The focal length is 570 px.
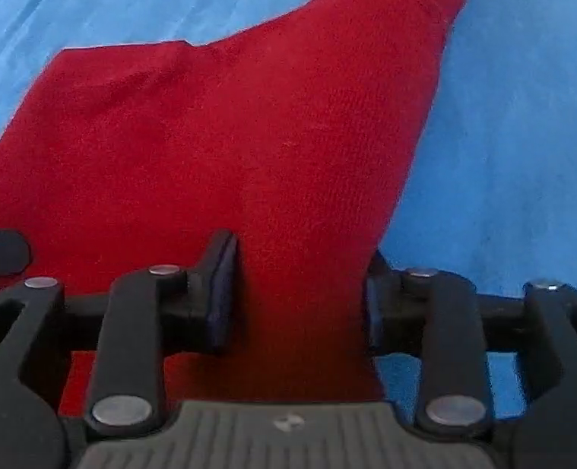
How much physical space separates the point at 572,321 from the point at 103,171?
16.7cm

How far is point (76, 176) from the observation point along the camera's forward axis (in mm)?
202

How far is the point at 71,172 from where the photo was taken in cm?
20.3

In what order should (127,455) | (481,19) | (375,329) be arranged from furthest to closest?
1. (481,19)
2. (375,329)
3. (127,455)

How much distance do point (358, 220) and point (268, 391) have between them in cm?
4.1

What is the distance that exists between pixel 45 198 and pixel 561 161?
177mm

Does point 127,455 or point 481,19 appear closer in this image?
point 127,455

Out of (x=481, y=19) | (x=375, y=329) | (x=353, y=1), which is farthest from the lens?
(x=481, y=19)

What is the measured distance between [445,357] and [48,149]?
185 millimetres

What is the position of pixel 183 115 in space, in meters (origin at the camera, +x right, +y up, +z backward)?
(-0.039, 0.043, -0.203)

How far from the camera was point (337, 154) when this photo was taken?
0.13 metres

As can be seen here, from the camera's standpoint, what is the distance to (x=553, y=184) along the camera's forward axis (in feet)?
0.47

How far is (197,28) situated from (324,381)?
9.32 inches

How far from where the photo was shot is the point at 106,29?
354mm

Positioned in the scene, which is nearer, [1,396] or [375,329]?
[1,396]

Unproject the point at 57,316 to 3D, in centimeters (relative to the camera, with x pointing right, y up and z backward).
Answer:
(-3.6, -1.4, -8.5)

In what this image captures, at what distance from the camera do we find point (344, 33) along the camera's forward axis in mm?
151

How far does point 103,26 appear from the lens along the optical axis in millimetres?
359

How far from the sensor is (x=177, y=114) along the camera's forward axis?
0.675 feet

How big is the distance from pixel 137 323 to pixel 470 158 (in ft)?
0.38

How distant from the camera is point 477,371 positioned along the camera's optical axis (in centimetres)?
7.0

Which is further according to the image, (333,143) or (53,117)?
(53,117)

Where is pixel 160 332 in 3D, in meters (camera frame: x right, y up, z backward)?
(-0.018, -0.015, -0.080)
